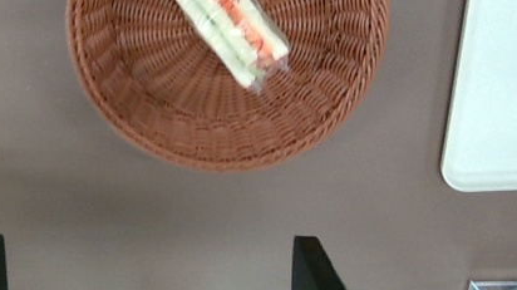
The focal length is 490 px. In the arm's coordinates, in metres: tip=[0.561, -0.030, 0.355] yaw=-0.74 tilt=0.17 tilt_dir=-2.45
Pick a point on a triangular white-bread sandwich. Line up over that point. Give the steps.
Triangular white-bread sandwich: pixel (256, 18)
Where the gripper would land: (182, 27)
Gap right in the picture ≈ 0.062 m
Gap up in the picture ≈ 0.027 m
Picture right, in the arm's axes = (cos(yaw), sin(yaw)) = (cos(-0.74), sin(-0.74)) = (0.738, -0.674)
Picture up, in the arm's axes = (-sin(yaw), cos(yaw)) = (0.674, 0.738)
Move = gap right × picture right + gap up × picture up = 0.062 × (0.738, -0.674) + 0.027 × (0.674, 0.738) = (0.064, -0.022) m
Target = tip + move = (0.561, -0.030) + (0.064, -0.022) = (0.625, -0.052) m
Distance to move = √(0.064² + (-0.022)²) = 0.068 m
Lined up already (within 0.02 m)? 0.068 ≥ 0.02, so no
